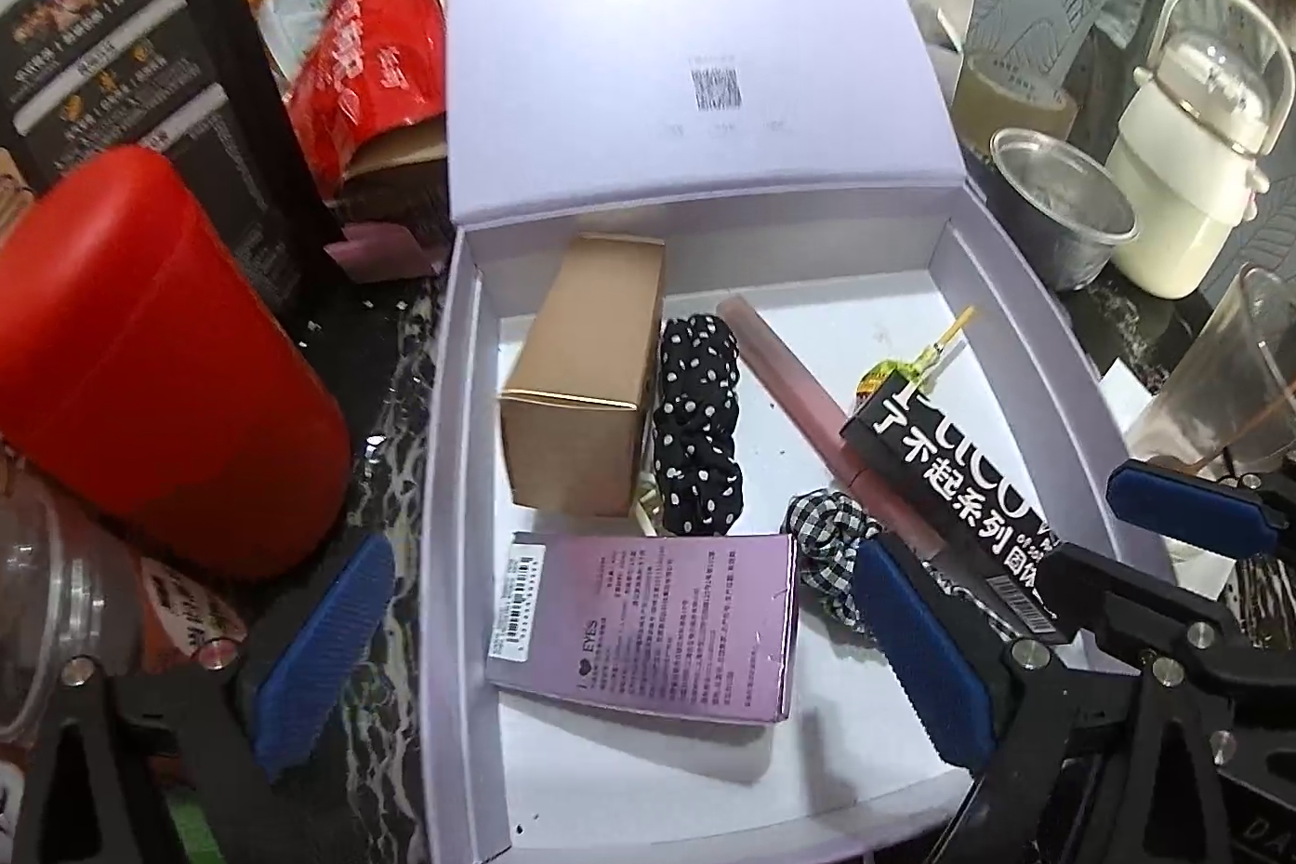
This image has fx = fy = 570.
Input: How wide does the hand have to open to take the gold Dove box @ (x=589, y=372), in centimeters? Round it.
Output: My estimate is 4 cm.
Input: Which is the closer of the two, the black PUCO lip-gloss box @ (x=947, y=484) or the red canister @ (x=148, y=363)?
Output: The closer one is the red canister.
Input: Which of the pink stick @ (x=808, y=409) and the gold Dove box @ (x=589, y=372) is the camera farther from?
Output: The pink stick is further.
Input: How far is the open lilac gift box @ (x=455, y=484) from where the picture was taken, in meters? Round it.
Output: Looks like 0.17 m.
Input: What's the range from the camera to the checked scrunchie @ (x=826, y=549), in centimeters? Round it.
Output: Somewhere near 15 cm.
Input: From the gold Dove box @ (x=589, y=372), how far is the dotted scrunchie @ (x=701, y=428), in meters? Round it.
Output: Approximately 0.04 m.
